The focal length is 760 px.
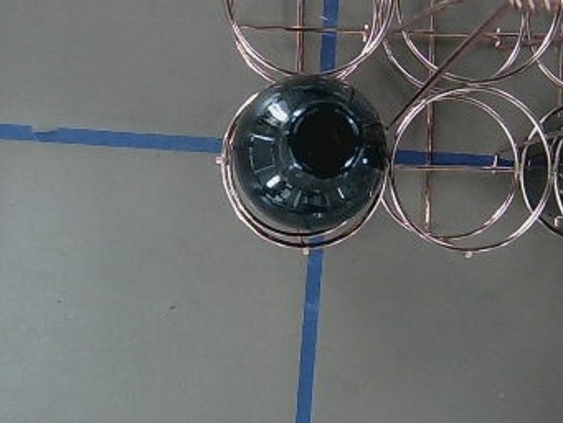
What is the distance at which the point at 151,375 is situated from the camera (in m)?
0.518

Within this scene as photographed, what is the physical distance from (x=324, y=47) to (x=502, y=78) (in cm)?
11.9

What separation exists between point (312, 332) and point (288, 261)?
5.1cm

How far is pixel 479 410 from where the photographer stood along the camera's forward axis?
51.9 centimetres

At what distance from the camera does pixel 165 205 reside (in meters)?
0.509

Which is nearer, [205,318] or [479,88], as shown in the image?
[479,88]

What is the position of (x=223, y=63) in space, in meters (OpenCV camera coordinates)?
(-0.038, -0.097, 0.502)

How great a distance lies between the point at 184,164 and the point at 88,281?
0.100 meters

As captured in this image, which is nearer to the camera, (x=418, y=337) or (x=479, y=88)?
(x=479, y=88)

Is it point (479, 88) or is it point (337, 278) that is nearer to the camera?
point (479, 88)

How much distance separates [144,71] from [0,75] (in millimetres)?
92

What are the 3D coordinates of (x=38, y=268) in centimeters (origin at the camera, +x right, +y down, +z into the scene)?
(-16.0, 3.8, 51.2)

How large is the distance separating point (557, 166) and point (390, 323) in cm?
17.2

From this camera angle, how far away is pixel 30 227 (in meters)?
0.510

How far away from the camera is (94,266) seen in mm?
512

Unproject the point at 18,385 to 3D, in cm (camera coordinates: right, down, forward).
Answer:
(-17.4, 11.6, 51.8)

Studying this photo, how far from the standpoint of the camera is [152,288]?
1.683 ft

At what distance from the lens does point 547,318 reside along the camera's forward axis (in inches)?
20.25

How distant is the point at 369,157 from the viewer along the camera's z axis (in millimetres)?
337

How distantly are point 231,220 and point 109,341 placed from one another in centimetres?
11.5

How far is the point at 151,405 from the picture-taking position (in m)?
0.519
